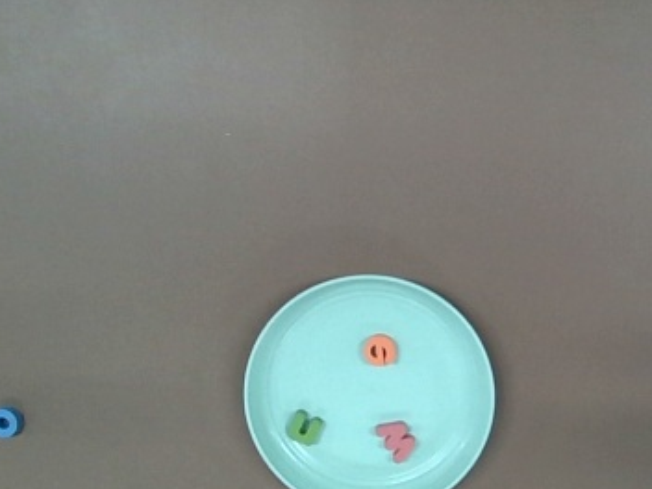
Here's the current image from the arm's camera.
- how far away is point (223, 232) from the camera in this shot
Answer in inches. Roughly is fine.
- 23 in
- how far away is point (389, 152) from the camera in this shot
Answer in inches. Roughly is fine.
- 22 in
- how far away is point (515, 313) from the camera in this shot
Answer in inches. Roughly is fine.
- 22 in
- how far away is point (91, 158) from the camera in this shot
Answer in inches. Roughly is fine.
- 24 in
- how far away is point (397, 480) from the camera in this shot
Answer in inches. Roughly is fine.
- 23 in
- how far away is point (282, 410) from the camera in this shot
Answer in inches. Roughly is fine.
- 23 in
